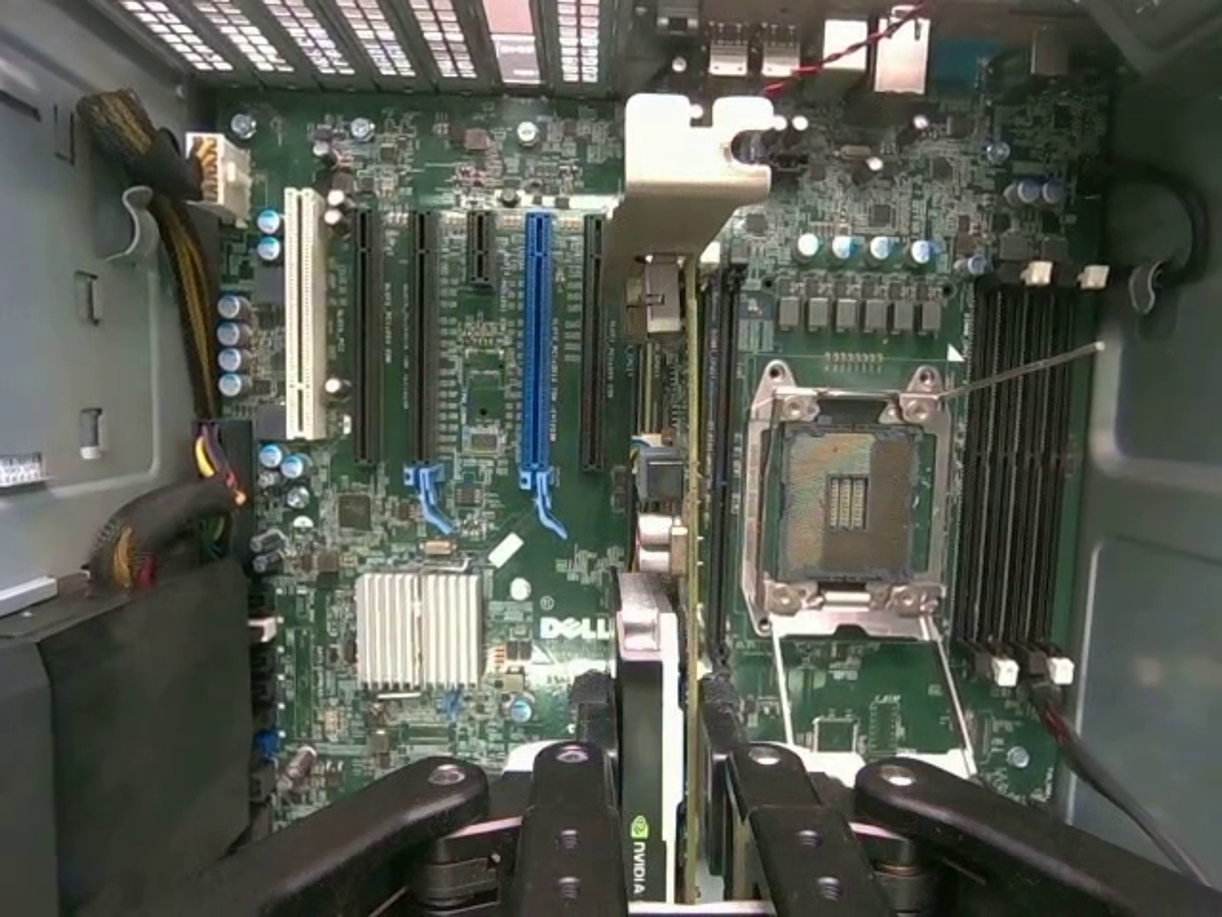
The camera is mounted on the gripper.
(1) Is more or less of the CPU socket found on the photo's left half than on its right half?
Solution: less
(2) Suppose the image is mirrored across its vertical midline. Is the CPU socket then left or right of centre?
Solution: left
